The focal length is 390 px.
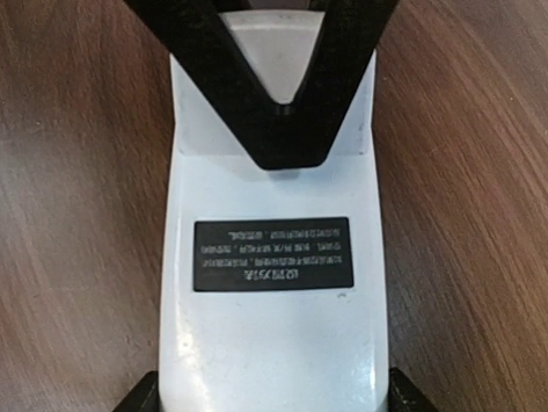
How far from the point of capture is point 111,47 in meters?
0.121

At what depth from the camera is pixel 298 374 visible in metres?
0.081

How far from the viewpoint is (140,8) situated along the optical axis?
0.182ft

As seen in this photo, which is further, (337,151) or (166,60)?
(166,60)

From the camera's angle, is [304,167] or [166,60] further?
[166,60]

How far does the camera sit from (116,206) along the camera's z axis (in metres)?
0.109

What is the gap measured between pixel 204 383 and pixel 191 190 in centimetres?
4.5

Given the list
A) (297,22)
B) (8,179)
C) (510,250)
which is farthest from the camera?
(510,250)

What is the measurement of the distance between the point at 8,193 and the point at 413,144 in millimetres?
135

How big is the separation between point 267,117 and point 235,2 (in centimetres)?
3.7

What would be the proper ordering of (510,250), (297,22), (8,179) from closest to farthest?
(297,22) < (8,179) < (510,250)

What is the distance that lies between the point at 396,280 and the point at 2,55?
159 mm

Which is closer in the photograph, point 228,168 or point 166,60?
point 228,168

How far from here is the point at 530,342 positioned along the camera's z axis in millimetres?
118

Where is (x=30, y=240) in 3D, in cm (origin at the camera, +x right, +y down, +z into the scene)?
(-7.2, 1.1, 10.1)

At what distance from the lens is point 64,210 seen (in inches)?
4.15

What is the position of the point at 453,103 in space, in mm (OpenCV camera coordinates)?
(70, -39, 138)

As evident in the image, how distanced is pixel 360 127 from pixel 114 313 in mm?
84

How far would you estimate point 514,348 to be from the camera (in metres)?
0.117

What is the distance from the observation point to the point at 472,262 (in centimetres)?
12.2

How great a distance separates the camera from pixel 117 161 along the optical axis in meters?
0.112

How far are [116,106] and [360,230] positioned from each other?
0.276 feet

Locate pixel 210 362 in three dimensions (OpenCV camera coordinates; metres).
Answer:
(-0.014, 0.034, 0.081)
